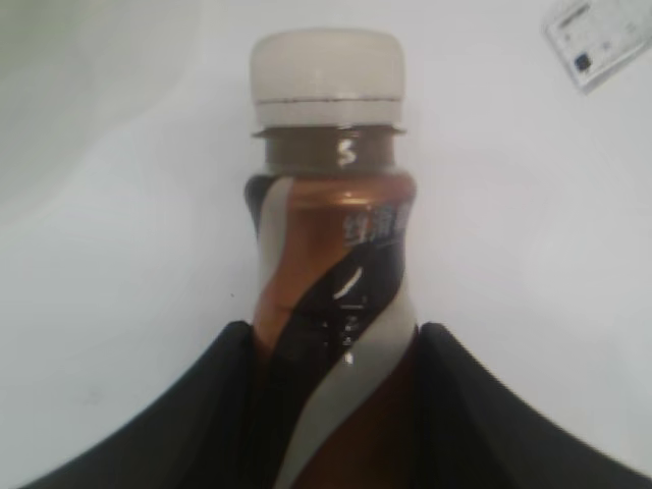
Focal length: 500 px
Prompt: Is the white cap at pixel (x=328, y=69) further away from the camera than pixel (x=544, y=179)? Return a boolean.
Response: false

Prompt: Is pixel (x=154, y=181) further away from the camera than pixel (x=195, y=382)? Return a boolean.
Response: true

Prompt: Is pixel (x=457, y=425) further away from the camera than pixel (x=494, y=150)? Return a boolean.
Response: false

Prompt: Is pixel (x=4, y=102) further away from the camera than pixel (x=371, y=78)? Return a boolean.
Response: true

